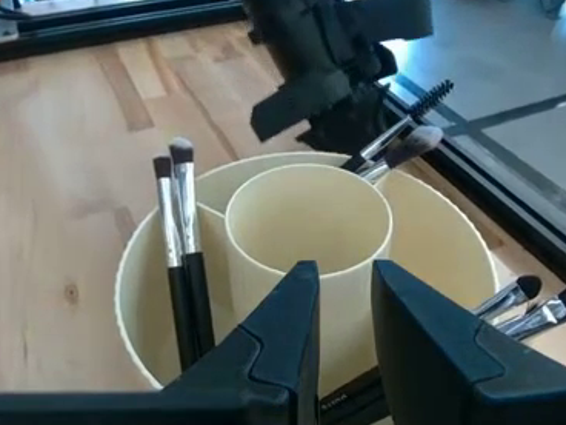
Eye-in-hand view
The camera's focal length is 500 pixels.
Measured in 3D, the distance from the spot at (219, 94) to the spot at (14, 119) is 0.186 metres.
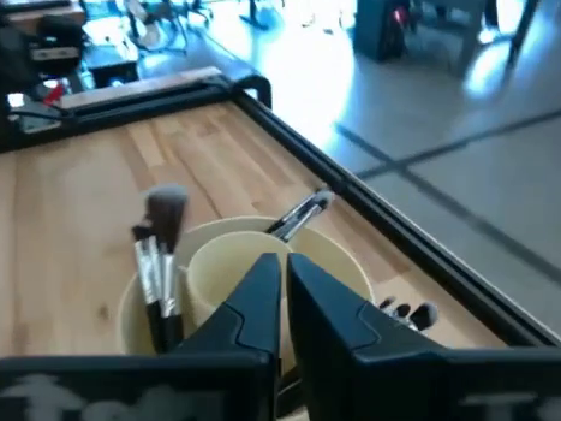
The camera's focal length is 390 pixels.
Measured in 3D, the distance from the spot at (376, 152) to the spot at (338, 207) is 1.828 metres.
